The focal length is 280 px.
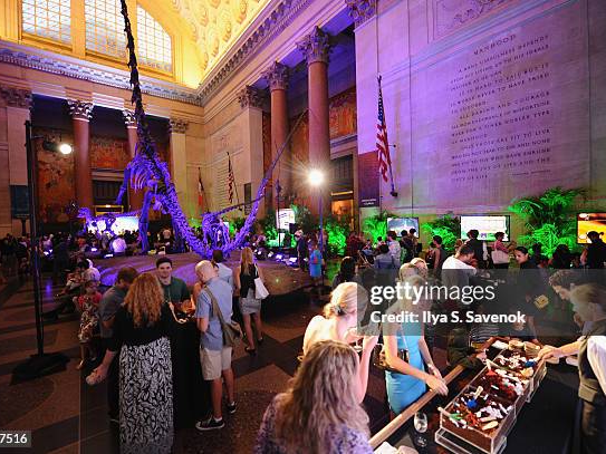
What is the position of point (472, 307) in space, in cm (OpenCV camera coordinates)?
(282, 134, 474)

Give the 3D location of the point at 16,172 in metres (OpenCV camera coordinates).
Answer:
(-16.64, -3.17, 15.77)

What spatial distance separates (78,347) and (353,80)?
16255 mm

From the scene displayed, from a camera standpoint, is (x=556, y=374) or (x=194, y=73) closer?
(x=556, y=374)

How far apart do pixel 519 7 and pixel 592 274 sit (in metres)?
7.02

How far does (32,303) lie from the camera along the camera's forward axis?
23.6 ft

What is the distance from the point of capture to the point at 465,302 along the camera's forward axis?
15.2 feet

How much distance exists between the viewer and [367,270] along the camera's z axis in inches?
242

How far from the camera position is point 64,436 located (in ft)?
8.74

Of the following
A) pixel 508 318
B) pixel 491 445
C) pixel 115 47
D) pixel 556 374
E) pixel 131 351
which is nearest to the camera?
pixel 491 445

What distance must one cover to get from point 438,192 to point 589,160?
3.41 metres

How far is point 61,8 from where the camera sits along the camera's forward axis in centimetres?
1853

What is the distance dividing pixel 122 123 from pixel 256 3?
14.7 m

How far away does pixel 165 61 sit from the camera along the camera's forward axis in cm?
2295

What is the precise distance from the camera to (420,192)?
9605mm

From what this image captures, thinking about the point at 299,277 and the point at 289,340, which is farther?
the point at 299,277

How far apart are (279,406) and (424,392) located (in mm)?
1644

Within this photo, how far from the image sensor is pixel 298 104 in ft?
62.4

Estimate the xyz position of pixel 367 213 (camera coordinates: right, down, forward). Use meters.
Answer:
(2.55, -0.53, 11.16)

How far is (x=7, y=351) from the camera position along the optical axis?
451cm

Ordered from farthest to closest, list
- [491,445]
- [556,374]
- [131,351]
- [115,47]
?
[115,47]
[556,374]
[131,351]
[491,445]

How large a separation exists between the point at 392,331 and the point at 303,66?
17567 millimetres

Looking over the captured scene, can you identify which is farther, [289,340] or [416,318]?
[289,340]
